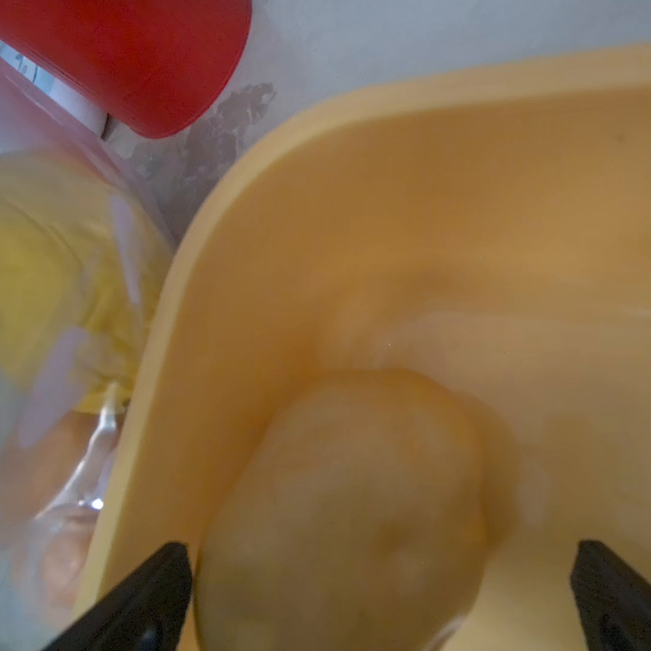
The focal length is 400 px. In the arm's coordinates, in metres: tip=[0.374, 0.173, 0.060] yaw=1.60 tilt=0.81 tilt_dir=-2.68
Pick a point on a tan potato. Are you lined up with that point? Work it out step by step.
Tan potato: at (338, 588)
Going straight down, the gripper lands at: (384, 572)
Gap right in the picture ≈ -0.007 m
Gap up in the picture ≈ -0.002 m
Picture right, in the arm's axes = (cos(yaw), sin(yaw)) = (cos(1.60), sin(1.60)) = (-0.029, 1.000)
Picture up, in the arm's axes = (-sin(yaw), cos(yaw)) = (-1.000, -0.029)
Move = gap right × picture right + gap up × picture up = -0.007 × (-0.029, 1.000) + (-0.002) × (-1.000, -0.029) = (0.002, -0.007) m
Target = tip + move = (0.374, 0.173) + (0.002, -0.007) = (0.376, 0.166) m
Length of the move = √(0.002² + (-0.007)²) = 0.007 m
Lined up (within 0.02 m)? 0.007 < 0.02, so yes
